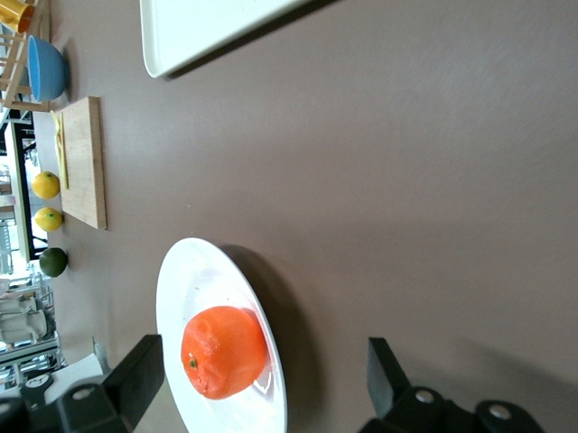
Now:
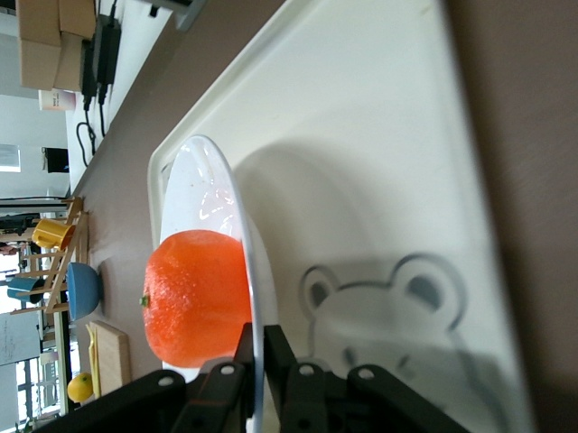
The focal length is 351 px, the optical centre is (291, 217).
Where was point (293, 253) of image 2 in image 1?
out of view
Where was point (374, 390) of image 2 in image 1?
on the gripper
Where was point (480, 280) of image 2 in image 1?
out of view
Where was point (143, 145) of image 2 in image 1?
out of view
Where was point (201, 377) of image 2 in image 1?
on the gripper
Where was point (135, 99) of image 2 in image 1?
out of view
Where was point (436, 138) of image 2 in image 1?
out of view
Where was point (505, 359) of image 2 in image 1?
out of view
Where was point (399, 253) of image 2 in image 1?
out of view
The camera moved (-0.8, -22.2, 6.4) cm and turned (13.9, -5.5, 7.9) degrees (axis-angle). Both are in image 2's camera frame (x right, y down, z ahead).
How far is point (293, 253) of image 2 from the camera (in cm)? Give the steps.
Match in image 1: out of view, so can't triangulate
Depth by eye ≈ 21.6 cm
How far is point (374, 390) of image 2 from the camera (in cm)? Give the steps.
Match in image 1: it moves with the camera, so can't triangulate
Depth by eye ≈ 10.5 cm
